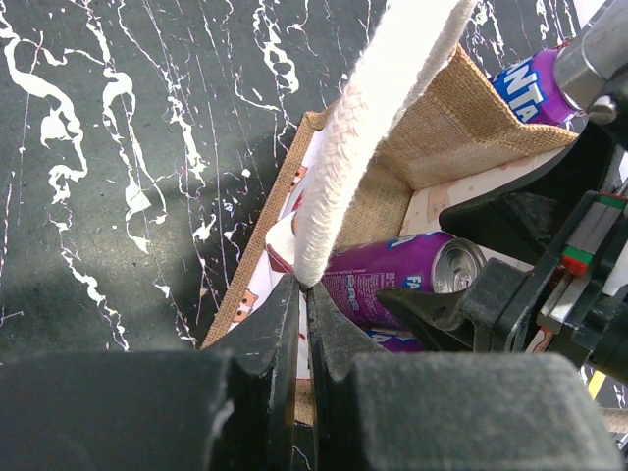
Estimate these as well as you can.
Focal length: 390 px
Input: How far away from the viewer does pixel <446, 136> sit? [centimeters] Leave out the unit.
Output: 23.5
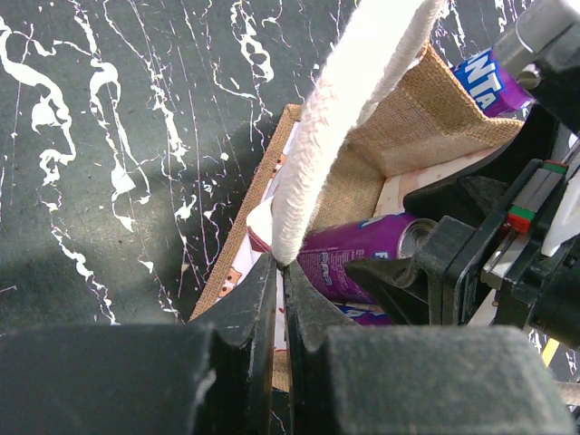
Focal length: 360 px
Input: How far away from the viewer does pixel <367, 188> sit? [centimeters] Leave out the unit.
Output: 35.2
